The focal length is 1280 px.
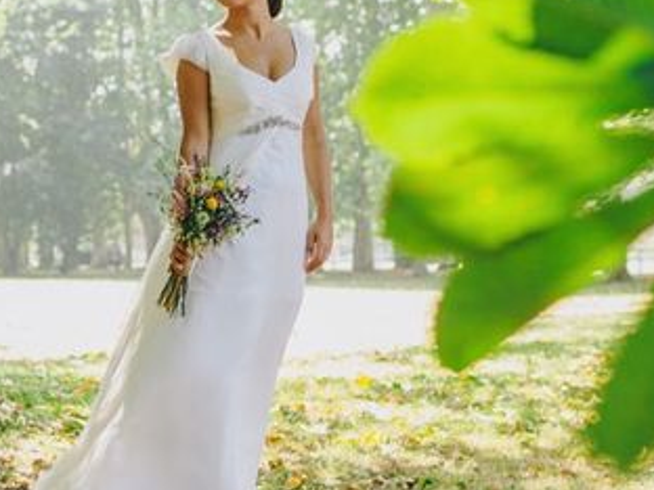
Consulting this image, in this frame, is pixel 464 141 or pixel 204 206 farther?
pixel 204 206

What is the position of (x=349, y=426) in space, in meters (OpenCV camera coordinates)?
(0.13, 1.10, 7.93)

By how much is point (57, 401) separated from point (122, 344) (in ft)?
13.1

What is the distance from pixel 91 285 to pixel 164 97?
15200 millimetres

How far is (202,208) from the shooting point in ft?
14.9

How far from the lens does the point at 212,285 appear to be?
186 inches

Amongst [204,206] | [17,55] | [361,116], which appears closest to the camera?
[361,116]

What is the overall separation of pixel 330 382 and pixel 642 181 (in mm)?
10175

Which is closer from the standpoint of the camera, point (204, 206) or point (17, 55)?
point (204, 206)

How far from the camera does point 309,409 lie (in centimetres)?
866

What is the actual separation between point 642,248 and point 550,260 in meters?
0.03

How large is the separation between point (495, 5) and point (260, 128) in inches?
180

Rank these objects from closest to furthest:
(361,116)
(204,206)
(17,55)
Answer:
(361,116) < (204,206) < (17,55)

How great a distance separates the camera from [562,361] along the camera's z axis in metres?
11.3

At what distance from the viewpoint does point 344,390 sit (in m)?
9.79

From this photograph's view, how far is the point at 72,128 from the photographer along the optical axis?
46.1m

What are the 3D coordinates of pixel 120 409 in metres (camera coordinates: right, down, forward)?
(-0.78, 0.62, 4.81)

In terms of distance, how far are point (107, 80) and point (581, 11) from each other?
158ft

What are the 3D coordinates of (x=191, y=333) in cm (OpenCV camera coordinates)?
(-50, 33, 470)

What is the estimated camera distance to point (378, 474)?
6.46 m

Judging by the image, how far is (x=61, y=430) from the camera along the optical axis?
7.50 meters

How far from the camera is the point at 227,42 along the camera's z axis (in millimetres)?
4774

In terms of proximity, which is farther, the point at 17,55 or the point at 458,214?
the point at 17,55
